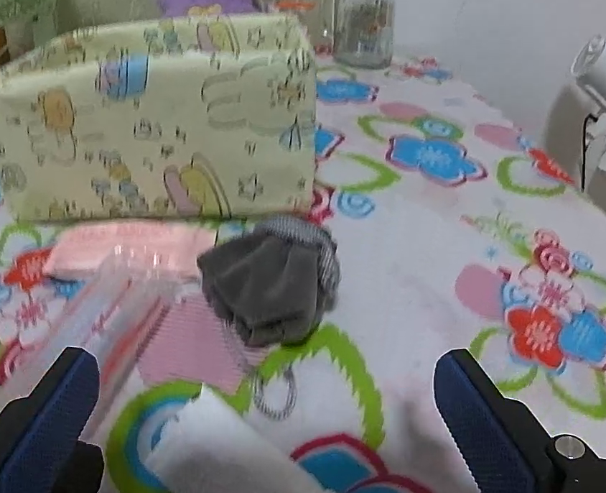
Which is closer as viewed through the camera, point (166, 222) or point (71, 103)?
point (71, 103)

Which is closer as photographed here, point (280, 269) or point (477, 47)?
point (280, 269)

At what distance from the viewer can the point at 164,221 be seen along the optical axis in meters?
0.25

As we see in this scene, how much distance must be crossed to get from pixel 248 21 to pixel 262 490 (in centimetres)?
31.9

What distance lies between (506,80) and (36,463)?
0.83 m

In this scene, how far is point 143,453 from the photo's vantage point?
141mm

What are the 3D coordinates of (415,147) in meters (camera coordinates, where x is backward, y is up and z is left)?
(-0.347, 0.079, -0.092)

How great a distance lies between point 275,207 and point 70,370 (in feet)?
0.55

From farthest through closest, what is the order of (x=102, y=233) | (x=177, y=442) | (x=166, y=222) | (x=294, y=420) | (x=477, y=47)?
(x=477, y=47) → (x=166, y=222) → (x=102, y=233) → (x=294, y=420) → (x=177, y=442)

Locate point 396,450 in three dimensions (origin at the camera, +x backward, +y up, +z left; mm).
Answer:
(-147, -74, -35)

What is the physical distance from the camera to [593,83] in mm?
551

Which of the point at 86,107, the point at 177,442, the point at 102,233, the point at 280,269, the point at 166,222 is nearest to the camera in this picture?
the point at 177,442

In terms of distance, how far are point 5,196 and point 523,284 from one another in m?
0.31

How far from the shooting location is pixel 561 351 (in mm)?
181

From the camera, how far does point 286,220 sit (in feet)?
0.63

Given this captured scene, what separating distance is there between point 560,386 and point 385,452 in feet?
0.29

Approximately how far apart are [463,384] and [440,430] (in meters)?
0.07

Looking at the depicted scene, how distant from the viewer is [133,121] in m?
0.21

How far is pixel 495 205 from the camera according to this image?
0.28 metres

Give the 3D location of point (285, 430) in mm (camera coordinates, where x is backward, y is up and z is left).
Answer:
(-153, -68, 6)

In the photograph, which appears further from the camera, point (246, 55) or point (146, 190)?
point (146, 190)

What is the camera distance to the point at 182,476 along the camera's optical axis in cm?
12.0

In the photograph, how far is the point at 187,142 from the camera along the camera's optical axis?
0.22 metres
